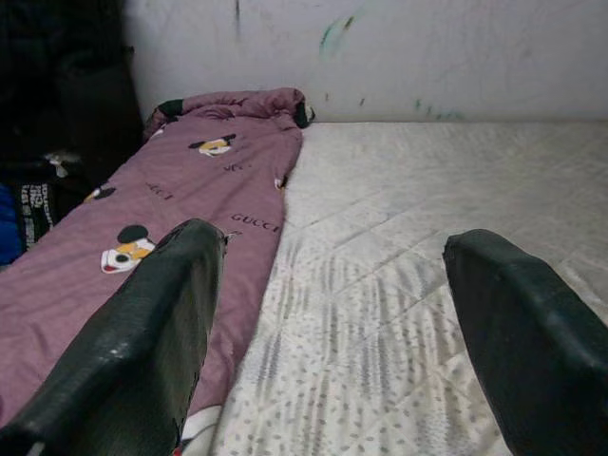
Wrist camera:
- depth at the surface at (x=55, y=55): 93.4 cm.
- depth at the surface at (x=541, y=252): 68.8 cm.
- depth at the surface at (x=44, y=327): 55.2 cm.
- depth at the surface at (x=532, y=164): 99.4 cm.
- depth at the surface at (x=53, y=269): 67.1 cm.
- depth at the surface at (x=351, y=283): 63.9 cm.
